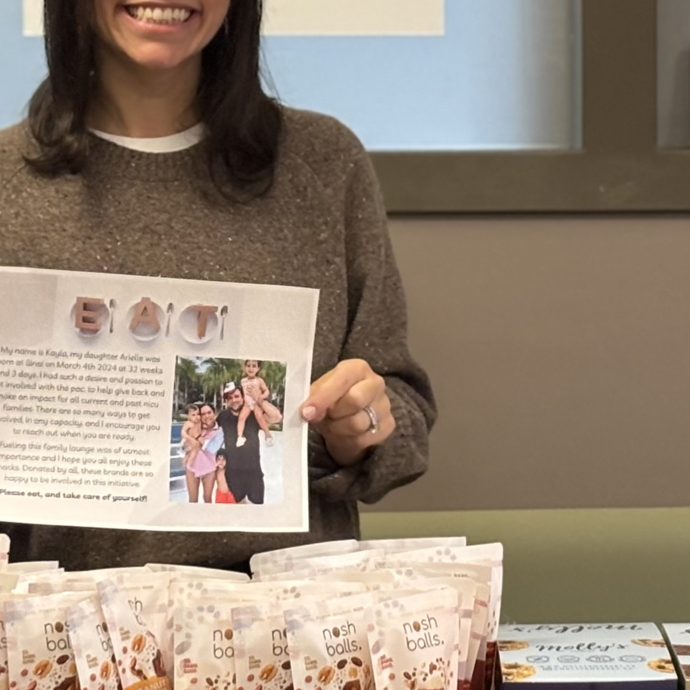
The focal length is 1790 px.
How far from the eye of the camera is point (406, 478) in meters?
2.17

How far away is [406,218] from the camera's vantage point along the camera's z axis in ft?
10.0

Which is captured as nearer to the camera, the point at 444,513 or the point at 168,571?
the point at 168,571

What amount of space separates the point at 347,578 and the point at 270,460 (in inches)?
14.2

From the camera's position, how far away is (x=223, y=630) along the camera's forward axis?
4.97ft

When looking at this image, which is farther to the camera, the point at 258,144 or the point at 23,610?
the point at 258,144

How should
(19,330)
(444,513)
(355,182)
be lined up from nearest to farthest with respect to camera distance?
(19,330) → (355,182) → (444,513)

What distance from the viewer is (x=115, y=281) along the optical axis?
1.93 metres

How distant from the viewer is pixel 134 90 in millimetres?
2229

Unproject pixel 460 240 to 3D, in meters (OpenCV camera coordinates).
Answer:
(0.19, -0.17, 3.06)

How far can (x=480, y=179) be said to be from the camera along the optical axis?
304 cm

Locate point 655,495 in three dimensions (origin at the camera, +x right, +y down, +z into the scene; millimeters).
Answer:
(527, 258, 3113)

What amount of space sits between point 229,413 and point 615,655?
0.51 m

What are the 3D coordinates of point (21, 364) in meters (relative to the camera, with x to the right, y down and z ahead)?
(-0.35, 0.02, 1.92)

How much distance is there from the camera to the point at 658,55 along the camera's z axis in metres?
3.13

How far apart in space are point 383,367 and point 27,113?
0.56 m

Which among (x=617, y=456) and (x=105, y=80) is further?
(x=617, y=456)

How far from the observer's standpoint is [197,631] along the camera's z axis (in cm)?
151

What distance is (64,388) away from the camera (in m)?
1.92

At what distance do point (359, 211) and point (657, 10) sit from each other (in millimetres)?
1055

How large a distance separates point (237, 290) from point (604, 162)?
4.11 ft

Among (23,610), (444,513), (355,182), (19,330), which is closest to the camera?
(23,610)

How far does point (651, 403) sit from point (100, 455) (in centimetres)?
144
